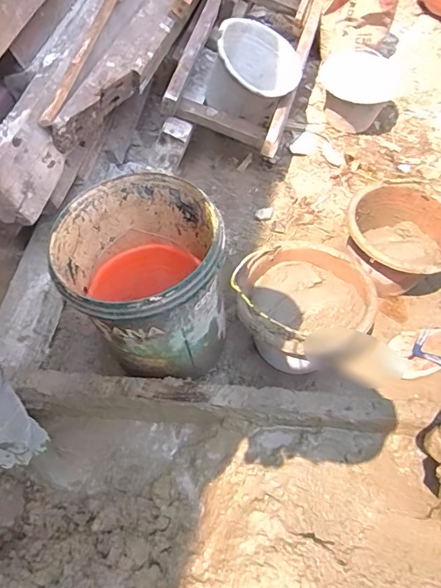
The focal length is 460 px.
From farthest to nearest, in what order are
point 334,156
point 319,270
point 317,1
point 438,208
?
1. point 317,1
2. point 334,156
3. point 438,208
4. point 319,270

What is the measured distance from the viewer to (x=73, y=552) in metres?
0.762

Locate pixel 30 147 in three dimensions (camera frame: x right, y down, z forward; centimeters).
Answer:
(-41.8, -32.1, 101.5)

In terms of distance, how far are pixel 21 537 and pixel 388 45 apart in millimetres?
2041

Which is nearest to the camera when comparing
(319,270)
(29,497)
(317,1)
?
(29,497)

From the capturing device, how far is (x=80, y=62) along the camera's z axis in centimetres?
114.9

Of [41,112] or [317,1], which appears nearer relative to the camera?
[41,112]

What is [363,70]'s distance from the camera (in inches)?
65.28

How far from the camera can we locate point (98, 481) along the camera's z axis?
885 mm

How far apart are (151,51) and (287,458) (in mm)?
1115

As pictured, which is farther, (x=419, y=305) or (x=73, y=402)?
(x=419, y=305)

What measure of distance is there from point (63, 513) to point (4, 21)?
1.063m

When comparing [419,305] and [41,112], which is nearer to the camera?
[41,112]

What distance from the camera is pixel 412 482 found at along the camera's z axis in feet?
2.852

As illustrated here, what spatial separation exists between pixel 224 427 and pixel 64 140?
2.473ft

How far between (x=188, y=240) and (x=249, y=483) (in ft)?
1.604

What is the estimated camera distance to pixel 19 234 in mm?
1247

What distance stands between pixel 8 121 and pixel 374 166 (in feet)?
3.491

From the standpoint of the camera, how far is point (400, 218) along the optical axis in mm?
1203

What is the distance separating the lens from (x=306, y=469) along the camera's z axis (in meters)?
0.838

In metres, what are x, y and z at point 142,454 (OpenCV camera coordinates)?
(-0.155, 0.318, 0.913)

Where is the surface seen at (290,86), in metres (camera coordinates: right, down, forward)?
(0.209, -0.622, 1.381)

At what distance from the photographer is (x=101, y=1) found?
1.283 meters
